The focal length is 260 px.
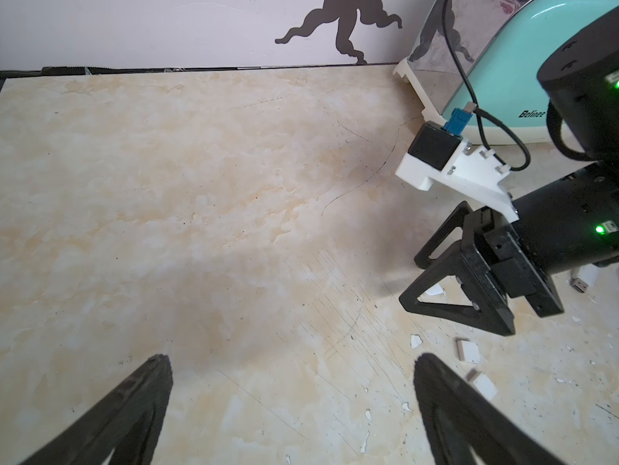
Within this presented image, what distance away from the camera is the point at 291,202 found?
0.318 meters

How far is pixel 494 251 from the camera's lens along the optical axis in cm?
19.2

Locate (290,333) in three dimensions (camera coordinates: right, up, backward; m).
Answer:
(-0.019, -0.089, -0.249)

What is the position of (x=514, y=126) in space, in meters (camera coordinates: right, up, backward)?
(0.305, 0.150, -0.410)

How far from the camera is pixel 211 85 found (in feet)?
1.280

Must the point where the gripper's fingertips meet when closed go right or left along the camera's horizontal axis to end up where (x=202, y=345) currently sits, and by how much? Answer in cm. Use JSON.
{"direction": "left", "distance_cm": 8.9}

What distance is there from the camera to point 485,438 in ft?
0.227

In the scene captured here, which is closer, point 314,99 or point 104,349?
point 104,349

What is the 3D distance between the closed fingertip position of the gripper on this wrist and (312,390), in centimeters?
15.8

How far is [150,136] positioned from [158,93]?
8.4cm

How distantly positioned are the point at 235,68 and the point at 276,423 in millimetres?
486

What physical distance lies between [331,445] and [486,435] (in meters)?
0.189

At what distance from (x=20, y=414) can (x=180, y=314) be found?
124 mm

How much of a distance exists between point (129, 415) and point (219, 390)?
16.6cm

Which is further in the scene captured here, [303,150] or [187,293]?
[303,150]

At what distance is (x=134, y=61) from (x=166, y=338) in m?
0.420

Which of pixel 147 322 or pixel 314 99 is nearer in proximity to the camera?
pixel 147 322

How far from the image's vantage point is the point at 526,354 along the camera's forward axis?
0.286 metres

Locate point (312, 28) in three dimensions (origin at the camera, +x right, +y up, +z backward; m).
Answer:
(0.003, 0.337, -0.449)

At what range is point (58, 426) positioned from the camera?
0.185m

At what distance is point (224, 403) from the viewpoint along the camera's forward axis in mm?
213

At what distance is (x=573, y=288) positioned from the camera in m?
0.337

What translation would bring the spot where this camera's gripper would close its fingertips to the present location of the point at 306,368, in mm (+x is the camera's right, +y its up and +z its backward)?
(4, -67, -142)

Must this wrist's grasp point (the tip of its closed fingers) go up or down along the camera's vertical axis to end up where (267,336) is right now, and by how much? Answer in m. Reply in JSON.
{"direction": "down", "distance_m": 0.044}

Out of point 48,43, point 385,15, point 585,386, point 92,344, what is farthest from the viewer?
point 385,15

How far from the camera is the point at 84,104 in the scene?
327mm

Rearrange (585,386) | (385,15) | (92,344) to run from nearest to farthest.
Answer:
(92,344) < (585,386) < (385,15)
